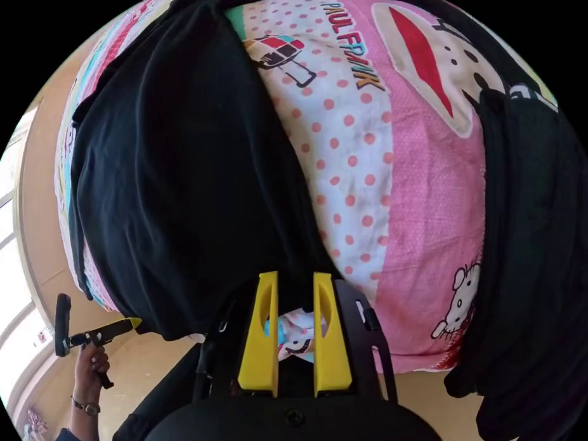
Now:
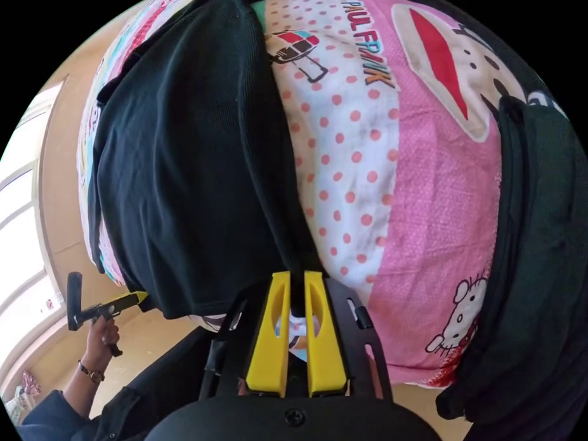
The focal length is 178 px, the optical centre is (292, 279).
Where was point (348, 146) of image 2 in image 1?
[343, 150]
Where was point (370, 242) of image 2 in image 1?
[372, 242]
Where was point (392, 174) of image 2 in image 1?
[388, 176]
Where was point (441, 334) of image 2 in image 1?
[444, 320]
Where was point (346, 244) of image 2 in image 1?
[349, 245]
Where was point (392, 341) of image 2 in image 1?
[400, 333]
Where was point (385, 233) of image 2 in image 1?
[387, 233]
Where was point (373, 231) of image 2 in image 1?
[374, 231]
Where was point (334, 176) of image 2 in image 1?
[331, 180]
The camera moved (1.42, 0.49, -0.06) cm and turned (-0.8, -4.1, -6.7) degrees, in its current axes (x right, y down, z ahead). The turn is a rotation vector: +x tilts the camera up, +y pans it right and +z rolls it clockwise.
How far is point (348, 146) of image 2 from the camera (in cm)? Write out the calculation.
Same point in image 1: (343, 150)
Lens distortion: too large to triangulate
Estimated depth ≈ 9.2 cm
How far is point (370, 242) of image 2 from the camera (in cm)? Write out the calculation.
Same point in image 1: (372, 242)
Lens distortion: small
With the camera's turn undone = (372, 242) rotated by (0.8, 4.1, 6.7) degrees = (392, 249)
Parallax in x = 392 − 370 = 22 px
Pixels from centre = 392 − 292 = 100 px
Depth = (focal length × move right − pixels from centre × move ahead) / parallax = (178 × 1.42 − 100 × (-0.06)) / 22 = (252.76 − (-6)) / 22 = 258.76 / 22 = 11.8 cm
